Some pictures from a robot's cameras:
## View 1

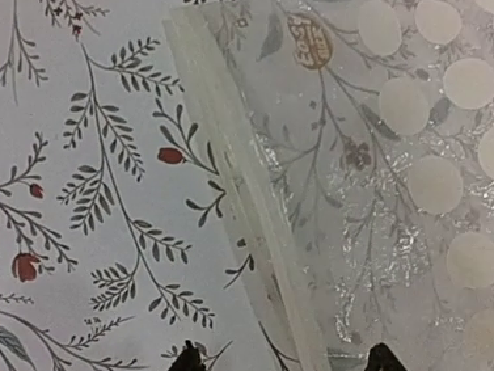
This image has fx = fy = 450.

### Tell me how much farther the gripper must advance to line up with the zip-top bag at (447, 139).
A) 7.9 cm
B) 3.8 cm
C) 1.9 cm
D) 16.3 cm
D

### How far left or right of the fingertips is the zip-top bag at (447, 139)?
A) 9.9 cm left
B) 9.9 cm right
B

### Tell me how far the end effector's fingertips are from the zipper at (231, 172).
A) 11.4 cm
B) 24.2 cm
A

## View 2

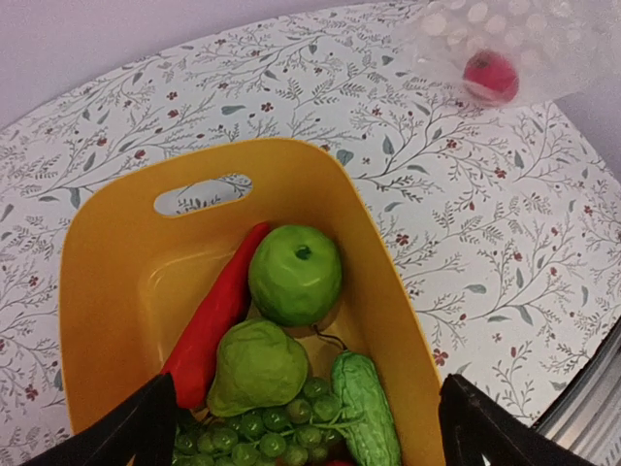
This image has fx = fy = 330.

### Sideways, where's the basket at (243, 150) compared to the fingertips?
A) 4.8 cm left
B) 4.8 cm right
A

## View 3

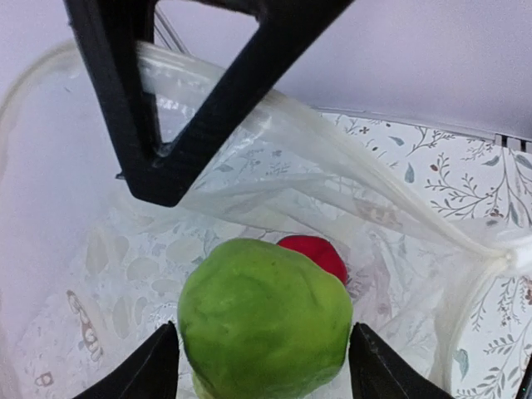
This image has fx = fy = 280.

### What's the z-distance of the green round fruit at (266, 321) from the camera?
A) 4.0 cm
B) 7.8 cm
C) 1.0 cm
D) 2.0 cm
B

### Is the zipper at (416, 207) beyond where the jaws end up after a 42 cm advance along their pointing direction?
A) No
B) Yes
A

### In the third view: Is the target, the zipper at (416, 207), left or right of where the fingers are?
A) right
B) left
A

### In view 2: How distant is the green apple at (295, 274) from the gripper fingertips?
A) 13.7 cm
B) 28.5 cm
A

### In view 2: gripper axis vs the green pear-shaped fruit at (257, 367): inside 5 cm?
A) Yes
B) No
B

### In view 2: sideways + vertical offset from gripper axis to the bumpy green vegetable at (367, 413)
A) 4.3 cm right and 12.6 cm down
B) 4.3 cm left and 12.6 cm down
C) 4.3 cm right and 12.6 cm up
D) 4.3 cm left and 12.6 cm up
A

